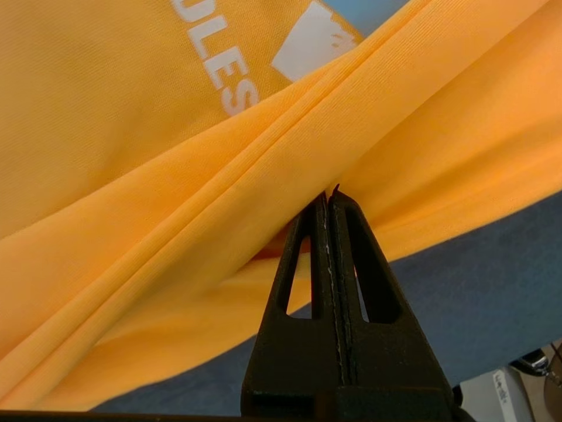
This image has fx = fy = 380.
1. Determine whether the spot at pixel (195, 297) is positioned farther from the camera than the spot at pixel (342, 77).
Yes
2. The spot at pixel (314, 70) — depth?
125 mm
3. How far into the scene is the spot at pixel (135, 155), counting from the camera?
125 mm
